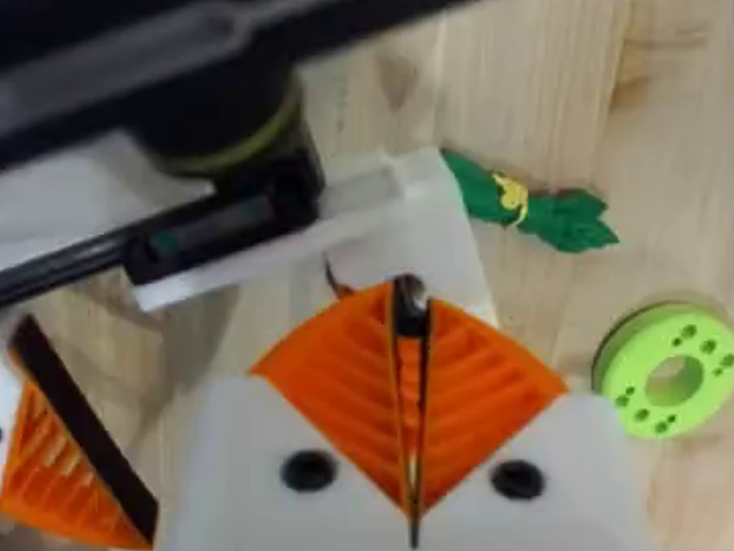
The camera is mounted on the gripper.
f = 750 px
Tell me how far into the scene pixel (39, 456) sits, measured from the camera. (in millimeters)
237 millimetres
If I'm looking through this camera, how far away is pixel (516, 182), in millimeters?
393 millimetres
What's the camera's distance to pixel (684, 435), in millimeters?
489 millimetres
